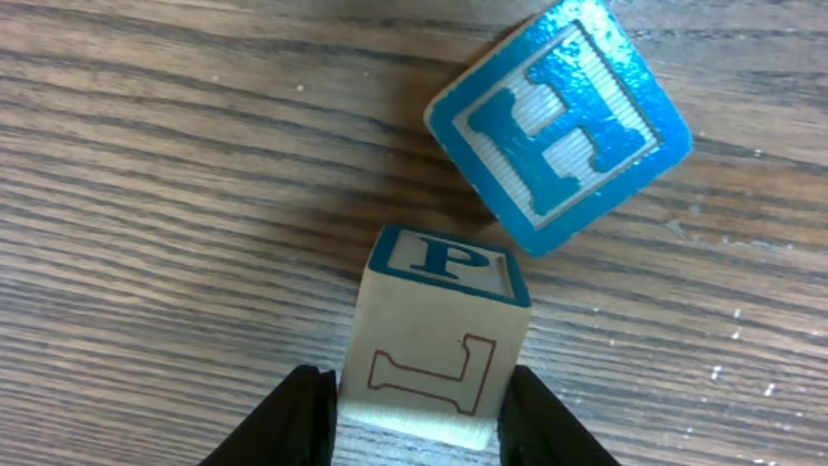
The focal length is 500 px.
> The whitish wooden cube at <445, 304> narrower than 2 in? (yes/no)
yes
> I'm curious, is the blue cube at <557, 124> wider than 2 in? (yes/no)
no
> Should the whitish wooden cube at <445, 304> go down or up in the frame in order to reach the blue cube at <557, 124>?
up
